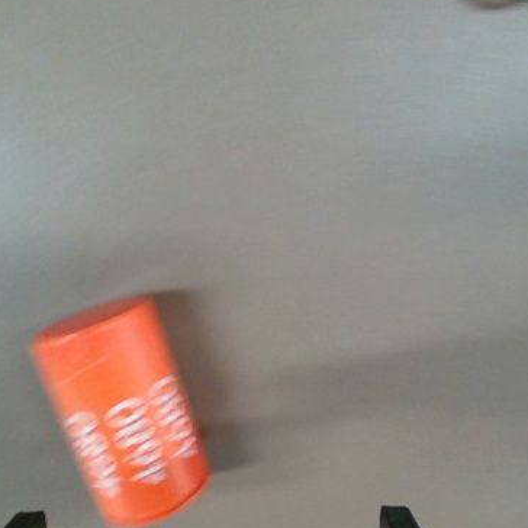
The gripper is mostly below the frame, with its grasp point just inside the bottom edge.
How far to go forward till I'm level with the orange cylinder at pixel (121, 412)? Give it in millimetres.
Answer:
44
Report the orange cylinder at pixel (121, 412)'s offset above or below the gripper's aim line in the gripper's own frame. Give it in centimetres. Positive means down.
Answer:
-2.1
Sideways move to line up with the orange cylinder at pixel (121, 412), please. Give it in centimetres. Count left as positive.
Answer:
+3.8
